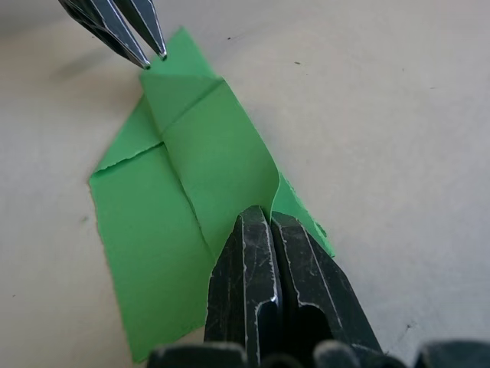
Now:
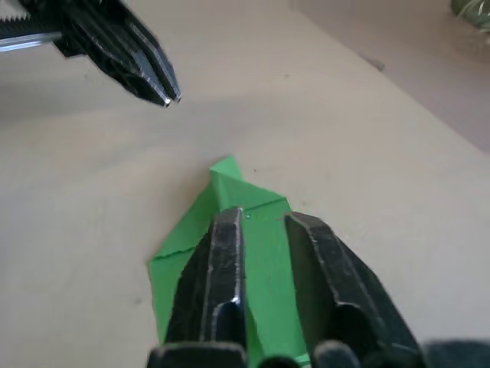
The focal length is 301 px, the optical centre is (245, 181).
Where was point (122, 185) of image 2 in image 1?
[51, 91]
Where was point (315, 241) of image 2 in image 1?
on the gripper
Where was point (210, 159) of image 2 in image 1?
hidden
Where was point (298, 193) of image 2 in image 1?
[281, 48]
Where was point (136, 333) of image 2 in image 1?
[75, 263]
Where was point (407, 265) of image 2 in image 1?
[457, 110]
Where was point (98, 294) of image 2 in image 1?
[27, 224]
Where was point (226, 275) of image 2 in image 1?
on the gripper
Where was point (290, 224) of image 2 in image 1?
on the gripper
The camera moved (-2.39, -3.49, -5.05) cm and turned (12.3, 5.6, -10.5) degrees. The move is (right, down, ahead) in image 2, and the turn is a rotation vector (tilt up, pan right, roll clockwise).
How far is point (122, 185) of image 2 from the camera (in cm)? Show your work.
In image 1: (51, 91)
Lens distortion: small
Corrected for the turn = (51, 91) rotated by (-12.3, -5.6, 10.5) degrees = (33, 118)
Disparity in x = 33 − 122 = -89 px
Pixels from centre = 33 − 245 = -212 px
Depth = (focal length × move right − pixels from centre × move ahead) / disparity = (301 × (-2.39) − (-212) × (-5.05)) / (-89) = (-719.39 − 1070.6) / (-89) = -1789.99 / (-89) = 20.1 cm
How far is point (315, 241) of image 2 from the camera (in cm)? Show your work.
In image 1: it moves with the camera, so can't triangulate
Depth ≈ 7.4 cm
